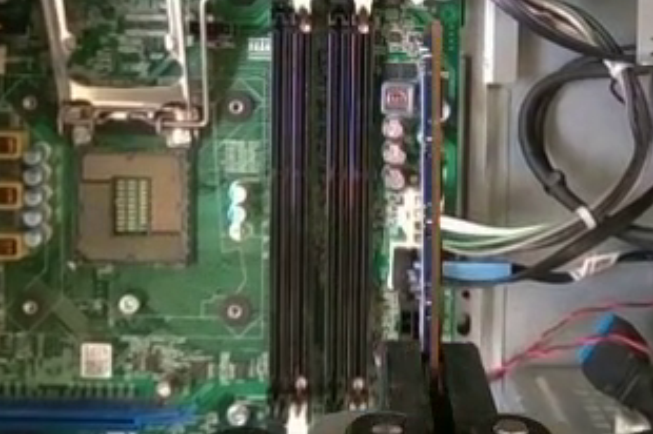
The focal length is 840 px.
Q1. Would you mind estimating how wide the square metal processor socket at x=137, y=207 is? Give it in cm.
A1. Around 4.0 cm, I'd say.

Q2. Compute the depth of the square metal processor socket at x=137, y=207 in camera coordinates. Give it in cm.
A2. Roughly 30.3 cm from the viewpoint.

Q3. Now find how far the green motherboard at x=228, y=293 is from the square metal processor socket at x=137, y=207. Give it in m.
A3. Straight line: 0.046 m.

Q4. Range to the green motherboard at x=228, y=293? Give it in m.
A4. It's roughly 0.306 m from the lens.

